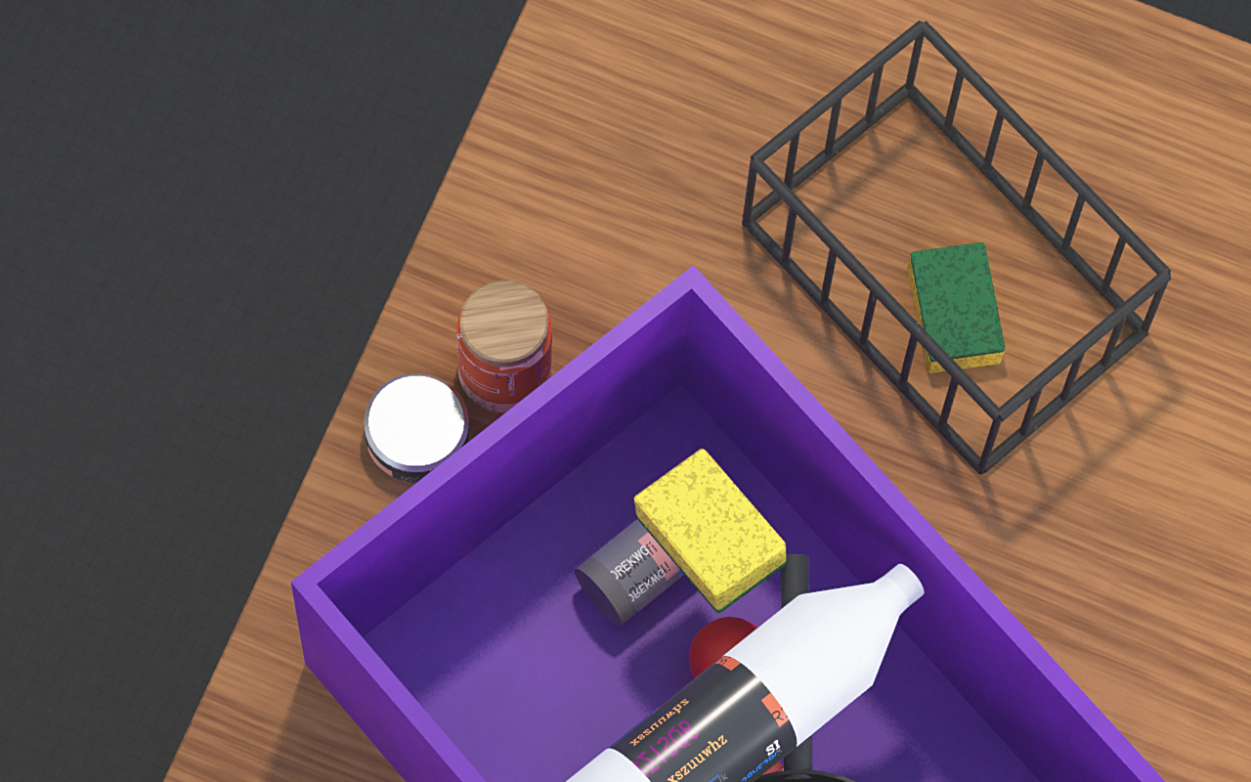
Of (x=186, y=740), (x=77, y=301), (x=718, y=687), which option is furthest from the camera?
(x=77, y=301)

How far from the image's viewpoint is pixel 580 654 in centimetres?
330.4

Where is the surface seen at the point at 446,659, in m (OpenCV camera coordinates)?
(-0.144, 0.215, 3.300)

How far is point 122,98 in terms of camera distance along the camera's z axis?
443.6 cm

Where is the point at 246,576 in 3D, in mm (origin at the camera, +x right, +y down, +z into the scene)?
(-392, 192, 4255)

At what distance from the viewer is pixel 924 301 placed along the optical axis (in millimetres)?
3382

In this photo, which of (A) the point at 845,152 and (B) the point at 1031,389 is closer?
(B) the point at 1031,389

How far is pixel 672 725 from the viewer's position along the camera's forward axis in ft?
10.00

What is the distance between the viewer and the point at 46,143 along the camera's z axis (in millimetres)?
4416

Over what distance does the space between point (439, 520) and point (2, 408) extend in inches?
48.48

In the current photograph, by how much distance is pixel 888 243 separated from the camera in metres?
3.44

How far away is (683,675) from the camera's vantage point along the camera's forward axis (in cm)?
330.1

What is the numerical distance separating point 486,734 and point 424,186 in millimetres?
1237

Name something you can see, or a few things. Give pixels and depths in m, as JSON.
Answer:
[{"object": "sponge", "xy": [957, 304], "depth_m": 3.382}, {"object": "jar", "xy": [503, 344], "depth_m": 3.270}]

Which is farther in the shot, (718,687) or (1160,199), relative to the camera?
(1160,199)

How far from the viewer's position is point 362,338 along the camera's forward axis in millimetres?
4348

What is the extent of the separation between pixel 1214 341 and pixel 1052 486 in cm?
18.9

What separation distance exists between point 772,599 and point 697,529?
0.20 metres
